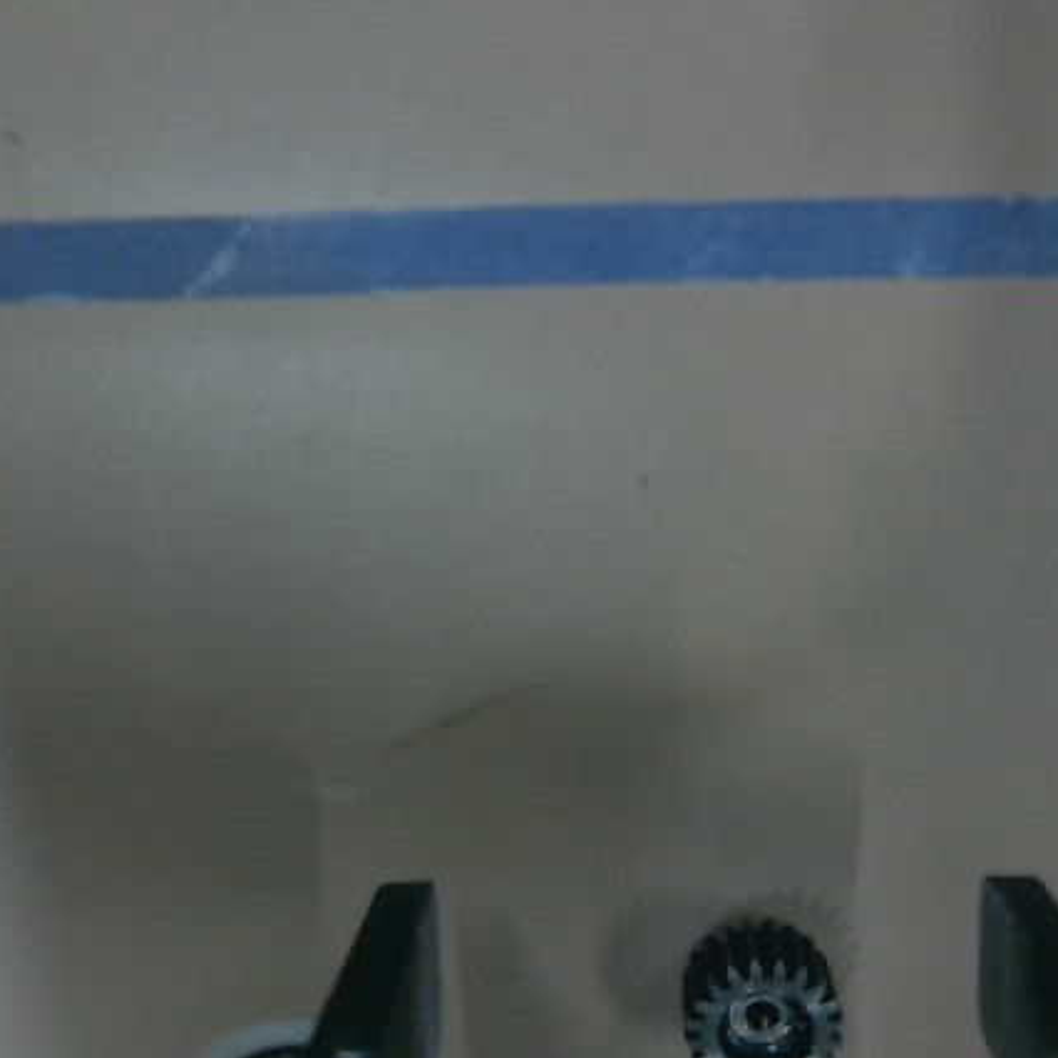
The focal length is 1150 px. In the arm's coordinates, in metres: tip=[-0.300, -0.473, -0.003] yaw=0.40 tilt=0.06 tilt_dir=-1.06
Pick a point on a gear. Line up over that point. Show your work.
Gear: pixel (761, 999)
Spot straight below the gripper: (702, 911)
Error right in the picture ~ 0.008 m
Error up in the picture ~ -0.010 m
Picture right, in the arm's axes = (cos(yaw), sin(yaw)) = (cos(0.40), sin(0.40)) = (0.921, 0.389)
Picture up, in the arm's axes = (-sin(yaw), cos(yaw)) = (-0.389, 0.921)
Move = error right * picture right + error up * picture up = 0.008 * (0.921, 0.389) + (-0.010) * (-0.389, 0.921) = (0.011, -0.006) m
New position = tip + move = (-0.300, -0.473) + (0.011, -0.006) = (-0.289, -0.479) m
Length of the move = sqrt(0.011**2 + (-0.006)**2) = 0.013 m
Lined up already (within 0.02 m)? 0.013 < 0.02, so yes
